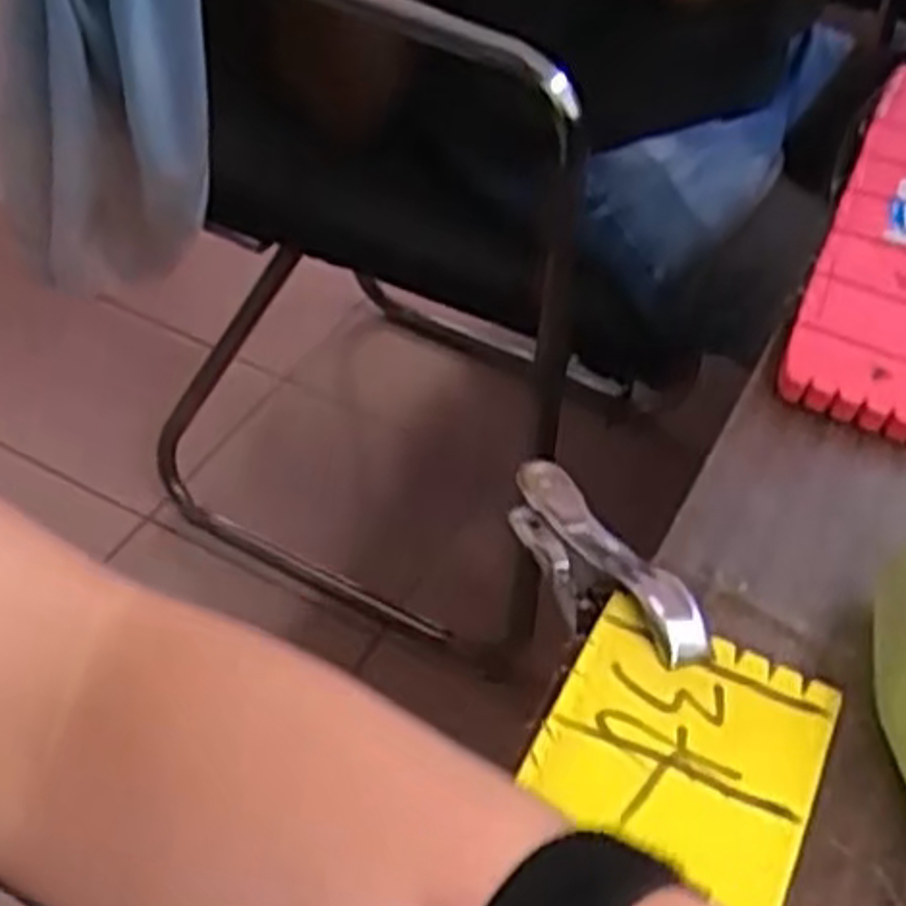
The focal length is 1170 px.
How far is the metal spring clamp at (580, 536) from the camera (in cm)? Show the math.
Edges: (516, 475), (707, 655)
True size ≈ 9.8 cm
Apparent size = √((707 - 516)² + (655 - 475)²) = 262 px
Depth = focal length · true size / apparent size = 1170 · 9.8 / 262 = 43.8 cm
